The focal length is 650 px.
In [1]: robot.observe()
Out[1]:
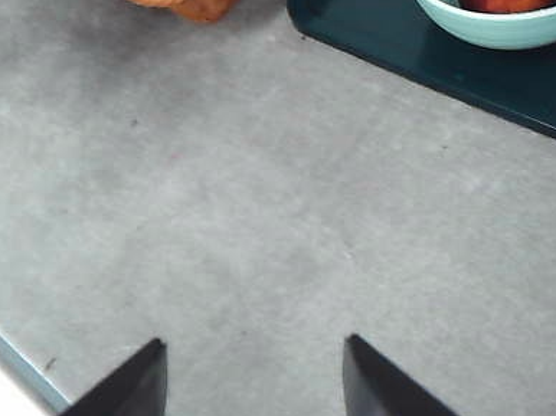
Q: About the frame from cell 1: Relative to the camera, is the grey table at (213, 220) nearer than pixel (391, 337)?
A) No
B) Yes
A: A
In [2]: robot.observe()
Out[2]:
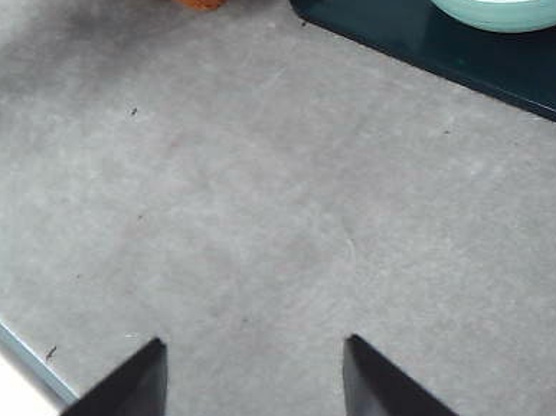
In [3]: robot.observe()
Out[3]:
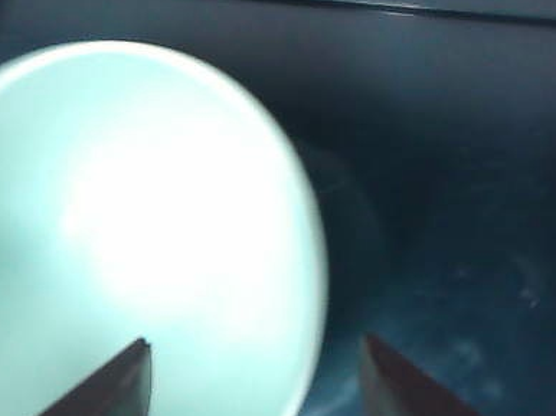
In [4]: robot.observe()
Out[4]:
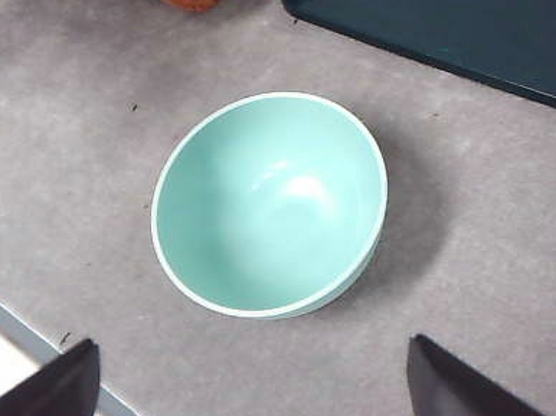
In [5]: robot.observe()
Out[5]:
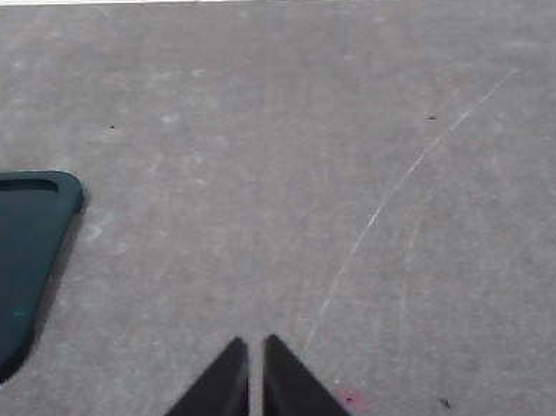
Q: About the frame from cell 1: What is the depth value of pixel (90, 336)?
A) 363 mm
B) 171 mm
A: A
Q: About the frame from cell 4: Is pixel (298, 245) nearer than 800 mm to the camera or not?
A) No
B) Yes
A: B
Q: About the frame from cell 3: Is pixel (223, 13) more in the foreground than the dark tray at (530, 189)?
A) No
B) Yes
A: A
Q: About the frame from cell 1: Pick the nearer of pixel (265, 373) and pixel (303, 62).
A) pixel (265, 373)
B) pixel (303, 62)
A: A
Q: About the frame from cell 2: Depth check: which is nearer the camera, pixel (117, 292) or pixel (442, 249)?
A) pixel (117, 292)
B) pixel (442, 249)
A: B
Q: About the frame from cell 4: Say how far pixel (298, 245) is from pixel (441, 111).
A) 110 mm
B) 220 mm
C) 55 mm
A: A
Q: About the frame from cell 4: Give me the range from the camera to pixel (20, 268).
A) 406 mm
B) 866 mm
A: A
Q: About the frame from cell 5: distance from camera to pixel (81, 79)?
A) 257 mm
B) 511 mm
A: B
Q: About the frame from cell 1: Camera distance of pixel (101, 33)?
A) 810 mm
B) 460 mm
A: B
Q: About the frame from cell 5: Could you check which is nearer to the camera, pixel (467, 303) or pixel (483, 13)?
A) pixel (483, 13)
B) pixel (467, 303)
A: B
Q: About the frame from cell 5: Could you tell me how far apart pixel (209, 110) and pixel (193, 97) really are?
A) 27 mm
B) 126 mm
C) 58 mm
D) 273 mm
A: A
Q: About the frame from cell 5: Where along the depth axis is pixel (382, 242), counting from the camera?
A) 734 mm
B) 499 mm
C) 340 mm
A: C
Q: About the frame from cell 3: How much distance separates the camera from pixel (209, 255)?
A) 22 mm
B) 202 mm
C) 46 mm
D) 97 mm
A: B
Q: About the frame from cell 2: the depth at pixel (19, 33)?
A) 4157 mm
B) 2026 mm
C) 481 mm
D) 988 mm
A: C
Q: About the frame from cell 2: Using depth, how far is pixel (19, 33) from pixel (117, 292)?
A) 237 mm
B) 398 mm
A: A
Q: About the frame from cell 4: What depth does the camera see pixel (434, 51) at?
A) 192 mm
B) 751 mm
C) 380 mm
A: C
